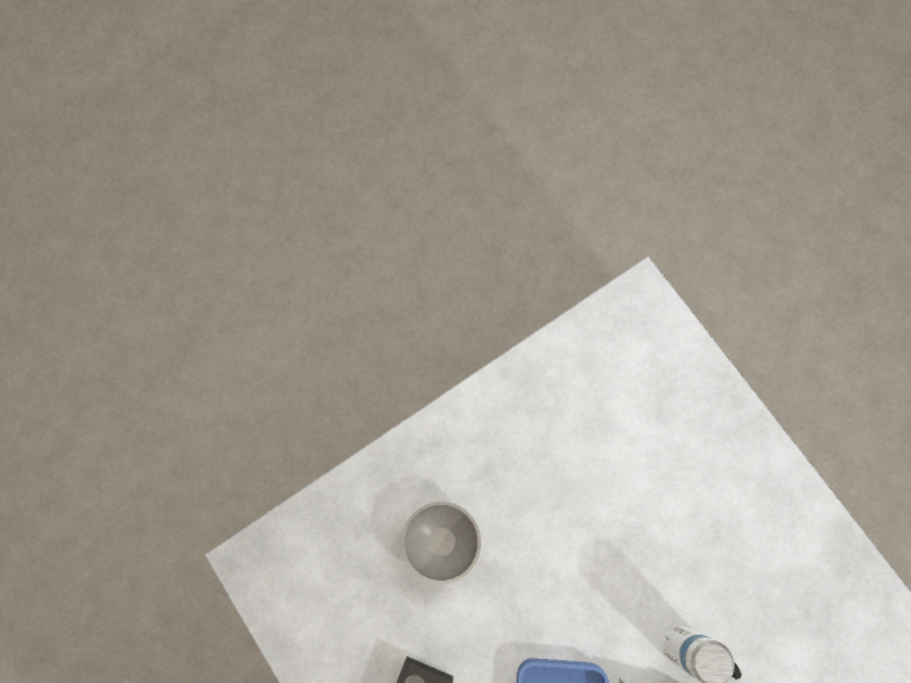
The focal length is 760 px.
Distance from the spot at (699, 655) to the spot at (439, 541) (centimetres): 37
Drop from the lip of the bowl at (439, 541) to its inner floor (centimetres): 3
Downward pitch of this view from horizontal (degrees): 77
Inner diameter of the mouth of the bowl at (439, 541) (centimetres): 10
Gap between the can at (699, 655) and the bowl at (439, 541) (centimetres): 28
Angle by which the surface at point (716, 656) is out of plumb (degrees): 90
